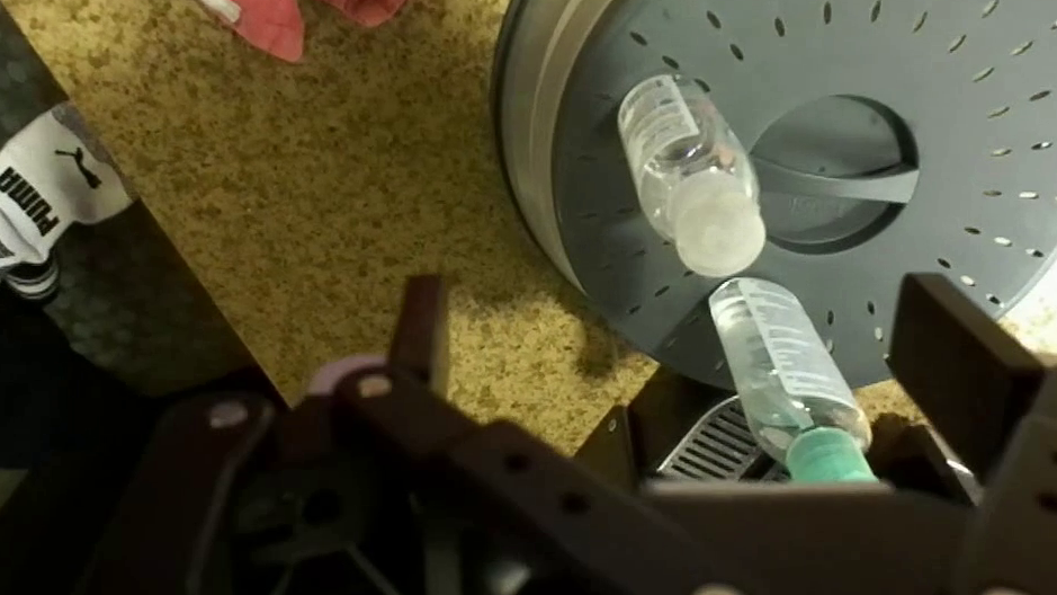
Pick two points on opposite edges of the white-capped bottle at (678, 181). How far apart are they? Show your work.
True size ≈ 3.3 cm
Edge pixels: (639, 196), (748, 156)
Size in pixels = √((748 − 639)² + (196 − 156)²) = 116 px
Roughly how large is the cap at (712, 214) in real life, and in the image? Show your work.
True size ≈ 2.8 cm
Edge pixels: (701, 174), (730, 275)
Size in pixels = √((730 − 701)² + (275 − 174)²) = 105 px
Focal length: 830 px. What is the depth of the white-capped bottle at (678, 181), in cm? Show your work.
Depth = focal length × true size ÷ size in pixels = 830 × 3.3 ÷ 116 = 23.6 cm
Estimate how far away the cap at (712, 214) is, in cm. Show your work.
Depth = focal length × true size ÷ size in pixels = 830 × 2.8 ÷ 105 = 22.1 cm
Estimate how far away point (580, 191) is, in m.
0.320
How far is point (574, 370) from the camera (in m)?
0.457
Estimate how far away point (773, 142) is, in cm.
31.4
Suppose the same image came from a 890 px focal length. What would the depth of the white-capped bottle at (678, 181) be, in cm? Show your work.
Depth = focal length × true size ÷ size in pixels = 890 × 3.3 ÷ 116 = 25.3 cm
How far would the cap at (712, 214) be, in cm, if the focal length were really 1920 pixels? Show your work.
Depth = focal length × true size ÷ size in pixels = 1920 × 2.8 ÷ 105 = 51.2 cm
